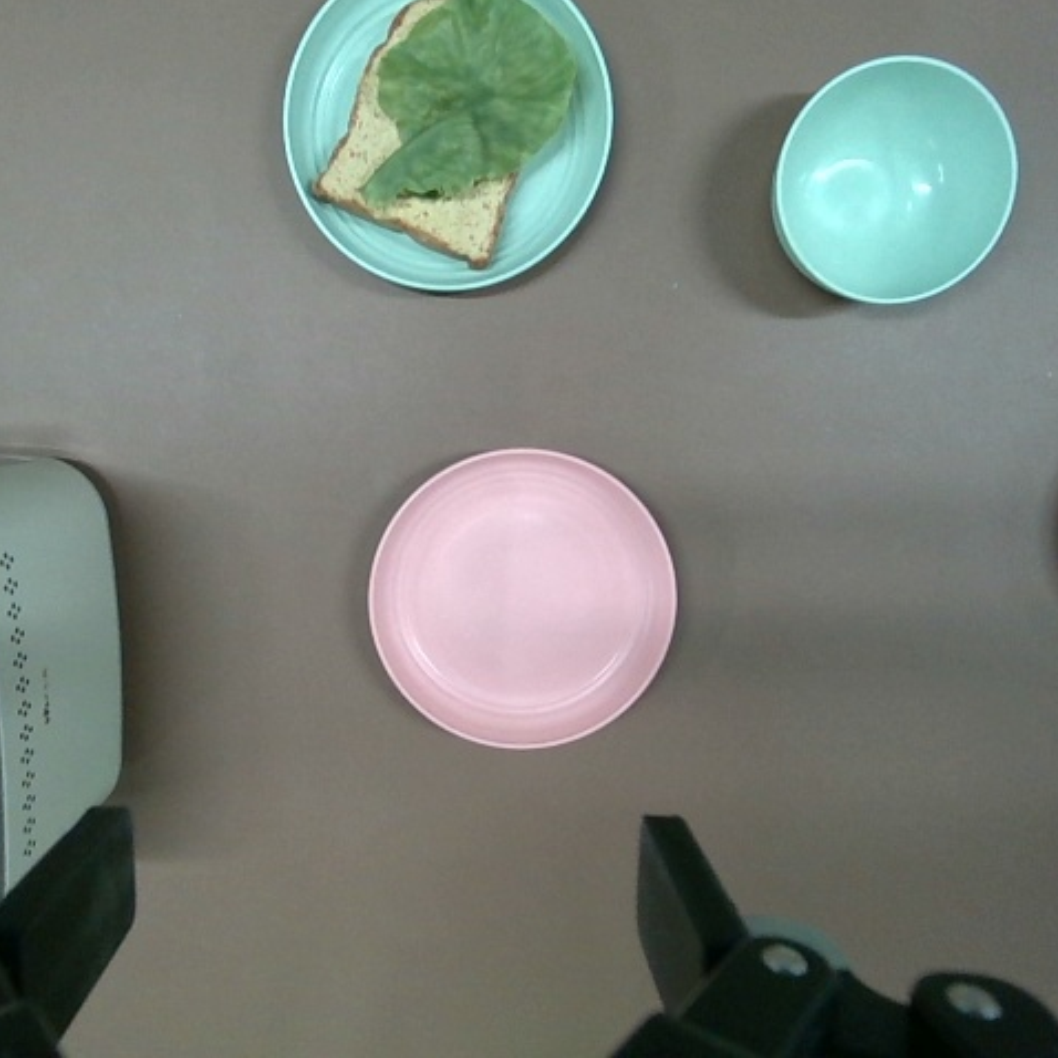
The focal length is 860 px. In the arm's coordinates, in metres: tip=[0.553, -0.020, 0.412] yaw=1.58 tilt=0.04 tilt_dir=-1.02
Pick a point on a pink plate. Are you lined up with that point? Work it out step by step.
Pink plate: at (521, 598)
Where the gripper would land: (449, 561)
Offset right in the image: about 0.048 m
Offset up in the image: about -0.026 m
Image right, in the arm's axes = (cos(yaw), sin(yaw)) = (cos(1.58), sin(1.58)) = (-0.009, 1.000)
Image up, in the arm's axes = (-sin(yaw), cos(yaw)) = (-1.000, -0.009)
Move = offset right * image right + offset up * image up = 0.048 * (-0.009, 1.000) + (-0.026) * (-1.000, -0.009) = (0.026, 0.048) m
Goal = tip + move = (0.553, -0.020) + (0.026, 0.048) = (0.579, 0.028) m
Distance to move = sqrt(0.026^2 + 0.048^2) = 0.055 m
Lined up (within 0.02 m)? 0.055 >= 0.02, so no
